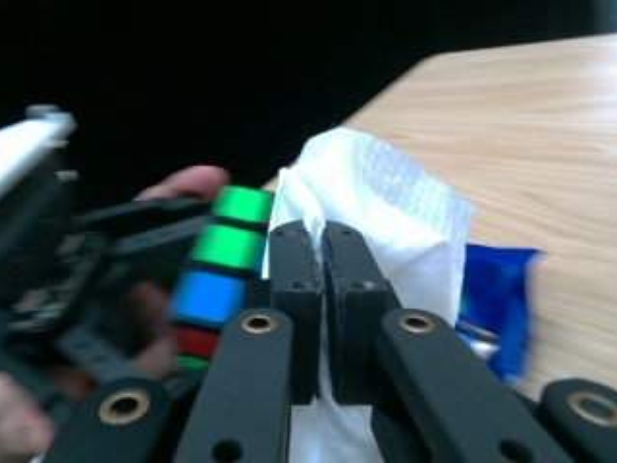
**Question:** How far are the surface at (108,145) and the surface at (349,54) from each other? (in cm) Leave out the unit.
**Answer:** 73

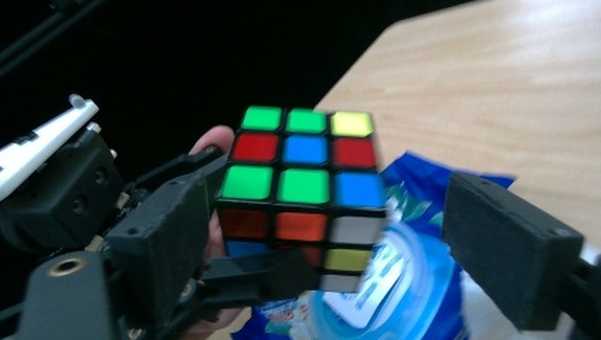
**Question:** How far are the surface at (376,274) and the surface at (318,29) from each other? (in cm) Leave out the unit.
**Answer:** 113

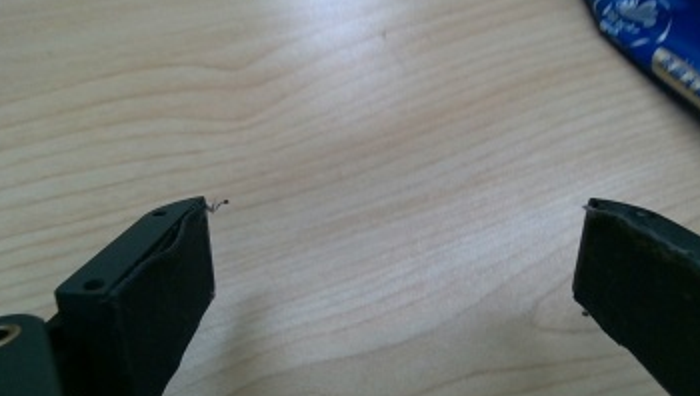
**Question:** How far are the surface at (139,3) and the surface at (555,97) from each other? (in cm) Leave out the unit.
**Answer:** 17

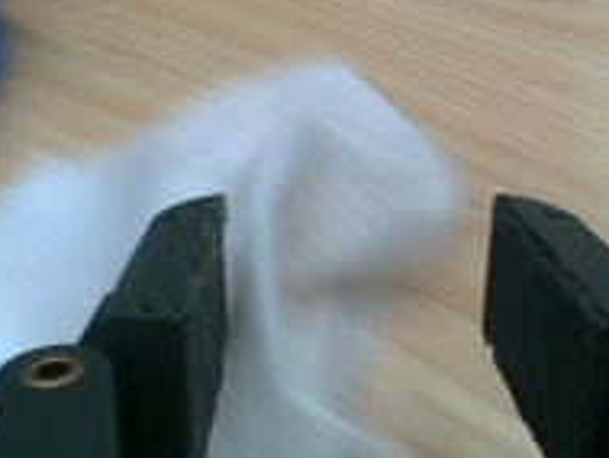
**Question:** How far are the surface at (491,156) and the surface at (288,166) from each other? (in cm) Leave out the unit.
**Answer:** 5

